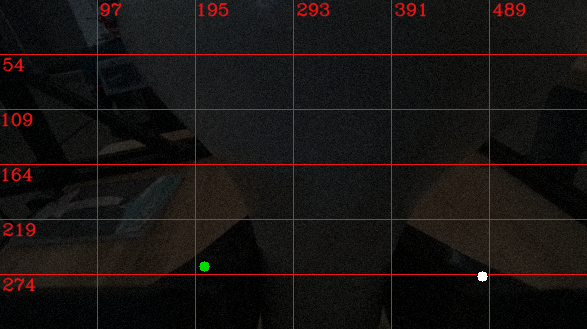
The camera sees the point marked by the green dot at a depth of 0.065 m.
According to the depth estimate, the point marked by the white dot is 0.063 m from the camera.
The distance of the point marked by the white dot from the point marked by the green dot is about 0.056 m.
